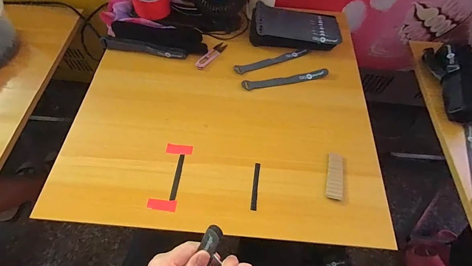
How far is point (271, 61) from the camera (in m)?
0.566
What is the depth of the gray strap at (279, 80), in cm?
54.0
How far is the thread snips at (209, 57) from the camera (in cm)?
56.9
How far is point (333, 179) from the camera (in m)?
0.438
